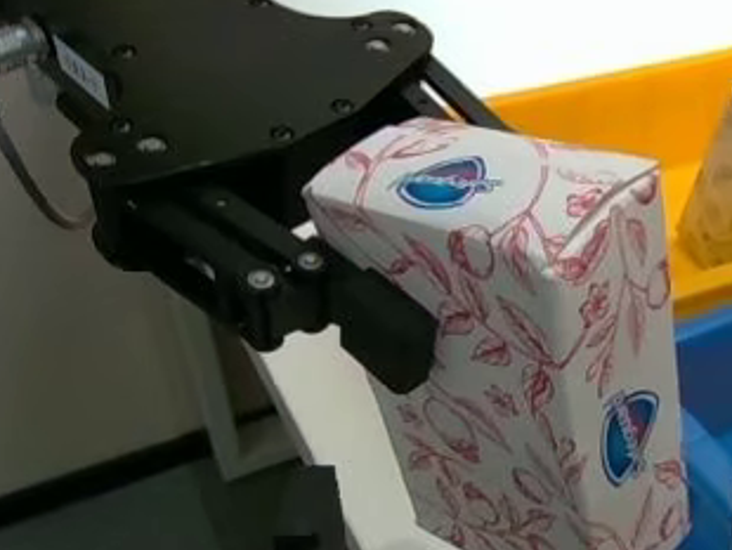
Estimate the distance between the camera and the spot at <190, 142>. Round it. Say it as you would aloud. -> Twenty centimetres.
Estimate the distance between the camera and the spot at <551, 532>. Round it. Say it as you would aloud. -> Nineteen centimetres.
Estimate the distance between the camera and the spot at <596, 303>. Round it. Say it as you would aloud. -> Sixteen centimetres.
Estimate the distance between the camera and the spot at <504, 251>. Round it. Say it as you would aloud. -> Fifteen centimetres.
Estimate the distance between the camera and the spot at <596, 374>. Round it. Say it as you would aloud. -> Sixteen centimetres.
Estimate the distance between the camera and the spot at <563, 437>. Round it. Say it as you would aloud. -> Seventeen centimetres.
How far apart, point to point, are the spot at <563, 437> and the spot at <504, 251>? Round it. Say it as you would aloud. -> Four centimetres.
